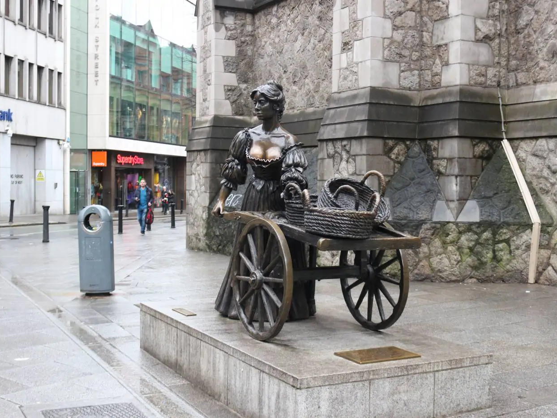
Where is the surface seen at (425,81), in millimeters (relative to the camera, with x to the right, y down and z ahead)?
(2191, -1900, 10592)

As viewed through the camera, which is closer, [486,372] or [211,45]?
[486,372]

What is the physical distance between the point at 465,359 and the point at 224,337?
1.65m

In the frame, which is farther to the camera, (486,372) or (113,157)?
(113,157)

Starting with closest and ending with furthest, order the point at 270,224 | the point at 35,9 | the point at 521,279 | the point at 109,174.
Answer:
the point at 270,224, the point at 521,279, the point at 35,9, the point at 109,174

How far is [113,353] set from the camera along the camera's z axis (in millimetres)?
6288

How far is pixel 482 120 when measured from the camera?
1016 centimetres

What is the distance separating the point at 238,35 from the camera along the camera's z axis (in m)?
14.9

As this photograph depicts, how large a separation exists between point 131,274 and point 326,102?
14.9ft

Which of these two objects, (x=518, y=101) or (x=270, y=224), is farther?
(x=518, y=101)

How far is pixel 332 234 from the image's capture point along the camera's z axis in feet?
15.1

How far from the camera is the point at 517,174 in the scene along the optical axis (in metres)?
10.2

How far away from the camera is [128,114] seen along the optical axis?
41.2m

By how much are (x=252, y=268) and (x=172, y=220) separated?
20.0 meters

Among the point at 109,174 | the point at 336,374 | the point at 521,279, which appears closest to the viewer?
the point at 336,374

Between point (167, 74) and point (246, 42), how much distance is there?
3196 cm

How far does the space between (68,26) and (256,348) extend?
35.0 m

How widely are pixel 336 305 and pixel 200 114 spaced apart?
31.4ft

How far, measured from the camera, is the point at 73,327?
7405mm

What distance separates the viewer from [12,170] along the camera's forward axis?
32.6 meters

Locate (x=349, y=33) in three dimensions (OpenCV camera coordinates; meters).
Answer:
(1.07, -2.64, 10.69)

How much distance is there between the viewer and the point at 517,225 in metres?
9.94

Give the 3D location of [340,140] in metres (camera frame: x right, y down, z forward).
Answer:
(0.93, -1.02, 10.66)
